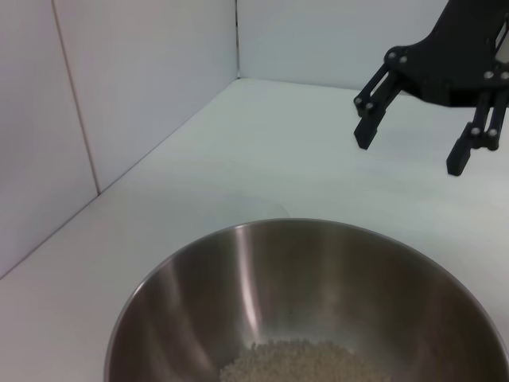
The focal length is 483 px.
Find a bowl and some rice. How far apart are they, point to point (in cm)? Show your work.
Bowl: pixel (263, 270), depth ≈ 37.5 cm
Rice: pixel (293, 362), depth ≈ 36.1 cm
Difference in the image plane ≈ 6.9 cm
Depth difference = 37.5 - 36.1 = 1.4 cm
Total distance = √(difference in the image plane² + depth difference²) = √(6.9² + 1.4²) = 7.0 cm
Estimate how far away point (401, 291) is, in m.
0.34
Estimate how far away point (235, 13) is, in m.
0.79
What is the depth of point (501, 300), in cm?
41.2
